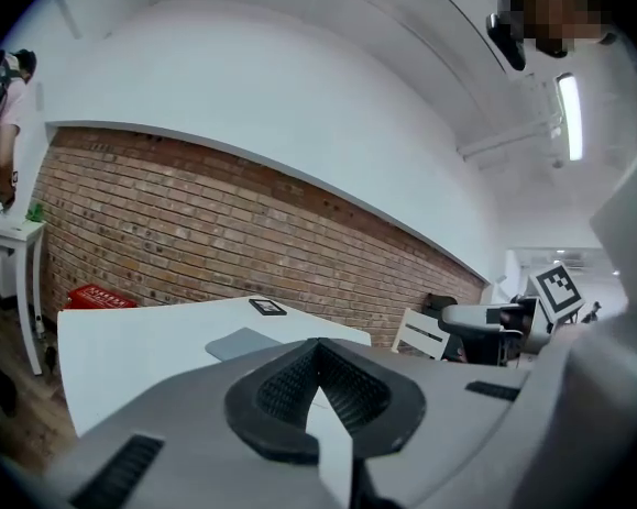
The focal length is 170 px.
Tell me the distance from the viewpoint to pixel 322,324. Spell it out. Sixty-seven centimetres.
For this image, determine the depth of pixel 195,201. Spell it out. Seventy-two centimetres.
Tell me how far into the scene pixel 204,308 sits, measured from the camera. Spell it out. Forty-seven centimetres.
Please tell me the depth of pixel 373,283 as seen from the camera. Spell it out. One hundred sixteen centimetres.
